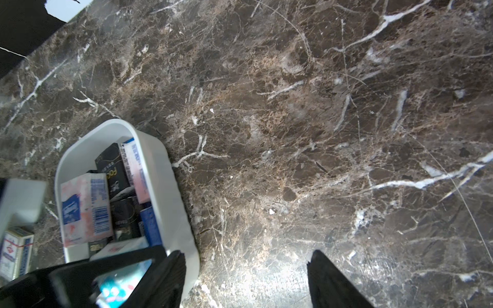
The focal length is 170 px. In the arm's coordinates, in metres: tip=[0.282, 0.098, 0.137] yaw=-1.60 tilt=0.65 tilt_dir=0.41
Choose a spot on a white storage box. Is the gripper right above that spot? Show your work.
White storage box: at (115, 131)
Going straight down, the gripper lands at: (276, 213)
Offset right in the picture ~ -0.220 m
Offset up in the picture ~ 0.102 m
Picture right, in the arm's axes = (cos(yaw), sin(yaw)) = (cos(-1.60), sin(-1.60)) = (-0.029, -1.000)
Picture up, in the arm's axes = (-sin(yaw), cos(yaw)) = (1.000, -0.029)
Move = offset right * picture right + offset up * picture up = -0.220 * (-0.029, -1.000) + 0.102 * (1.000, -0.029) = (0.108, 0.217) m
Goal = tip + move = (0.282, 0.098) + (0.108, 0.217) = (0.390, 0.315) m
Distance to move = sqrt(0.108**2 + 0.217**2) = 0.242 m
Lined up (within 0.02 m)? 0.242 >= 0.02, so no
